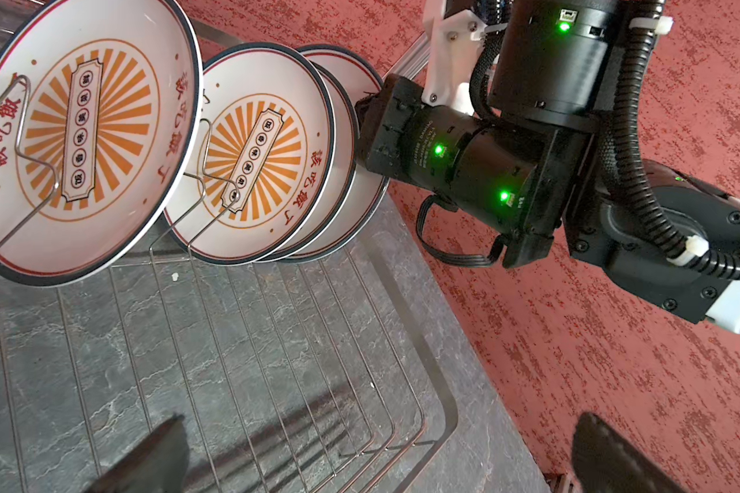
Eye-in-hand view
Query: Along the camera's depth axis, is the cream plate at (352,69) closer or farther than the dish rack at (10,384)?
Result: farther
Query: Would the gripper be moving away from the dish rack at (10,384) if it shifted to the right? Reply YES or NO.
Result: YES
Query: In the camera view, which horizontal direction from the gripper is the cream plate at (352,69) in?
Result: left
